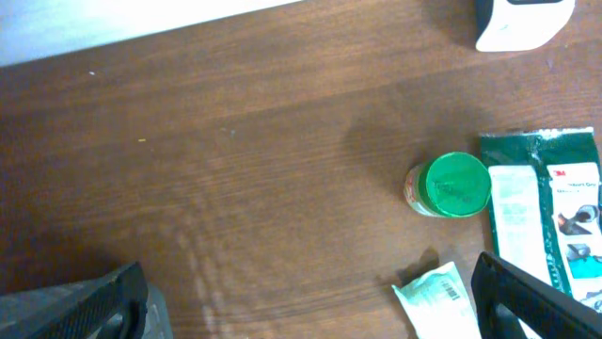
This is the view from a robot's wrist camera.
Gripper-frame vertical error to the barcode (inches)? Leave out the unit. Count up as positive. -7.9
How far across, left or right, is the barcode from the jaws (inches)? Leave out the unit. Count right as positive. 6.7
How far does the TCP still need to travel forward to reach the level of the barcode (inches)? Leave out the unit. 6.8
